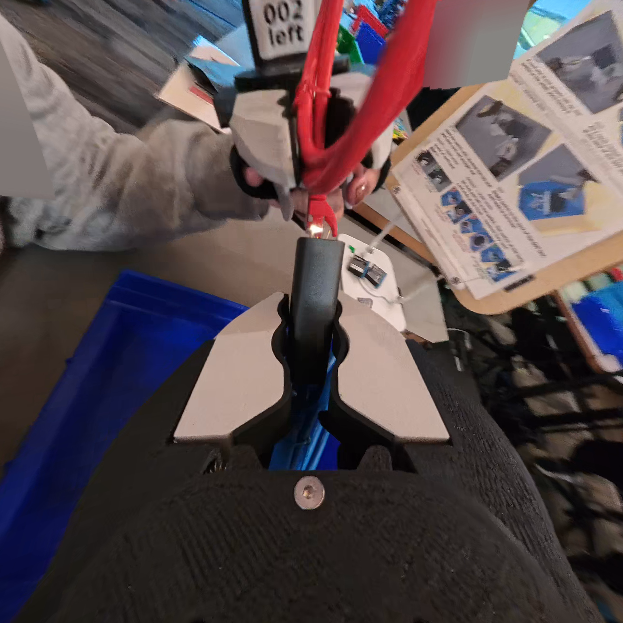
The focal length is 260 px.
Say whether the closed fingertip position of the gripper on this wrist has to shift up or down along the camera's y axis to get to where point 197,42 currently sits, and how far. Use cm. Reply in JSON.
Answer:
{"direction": "up", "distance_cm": 55.5}

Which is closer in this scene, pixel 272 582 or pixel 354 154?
pixel 272 582

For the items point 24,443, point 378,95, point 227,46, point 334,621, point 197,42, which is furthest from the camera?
point 227,46

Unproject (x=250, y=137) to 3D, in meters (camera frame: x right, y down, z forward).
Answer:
(-0.024, -0.069, 0.103)

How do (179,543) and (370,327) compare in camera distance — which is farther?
(370,327)

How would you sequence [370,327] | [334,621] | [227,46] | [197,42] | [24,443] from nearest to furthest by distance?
[334,621]
[370,327]
[24,443]
[197,42]
[227,46]

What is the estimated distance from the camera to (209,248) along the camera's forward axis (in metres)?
0.400

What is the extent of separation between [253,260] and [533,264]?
427 millimetres

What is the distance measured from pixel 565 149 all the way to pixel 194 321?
53.2 cm

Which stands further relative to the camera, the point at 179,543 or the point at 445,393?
the point at 445,393

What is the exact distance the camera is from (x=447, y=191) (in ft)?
1.431

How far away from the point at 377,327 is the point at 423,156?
0.479m

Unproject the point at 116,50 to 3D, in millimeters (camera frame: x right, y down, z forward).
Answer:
(-1156, -1544, 1548)

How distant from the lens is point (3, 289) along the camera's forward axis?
252mm

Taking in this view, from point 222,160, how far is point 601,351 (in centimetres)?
189.9

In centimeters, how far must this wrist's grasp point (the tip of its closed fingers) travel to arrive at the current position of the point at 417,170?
43.8

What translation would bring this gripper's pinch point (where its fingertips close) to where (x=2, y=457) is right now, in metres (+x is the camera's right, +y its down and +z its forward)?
(-0.244, 0.124, 0.062)

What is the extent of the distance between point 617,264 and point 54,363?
66.3 cm

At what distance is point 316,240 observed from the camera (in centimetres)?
9.8

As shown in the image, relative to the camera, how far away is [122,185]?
0.850 ft

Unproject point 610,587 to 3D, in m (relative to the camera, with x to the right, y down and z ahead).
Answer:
(1.556, 1.436, 1.362)

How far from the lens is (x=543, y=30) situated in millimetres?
4365

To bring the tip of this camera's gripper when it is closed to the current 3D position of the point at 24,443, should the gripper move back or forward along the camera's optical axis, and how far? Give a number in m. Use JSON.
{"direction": "forward", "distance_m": 0.037}

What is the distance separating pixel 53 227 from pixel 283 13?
26.9 cm

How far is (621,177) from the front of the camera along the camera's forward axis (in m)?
0.332

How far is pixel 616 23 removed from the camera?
0.331m

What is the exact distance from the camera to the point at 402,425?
2.59 inches
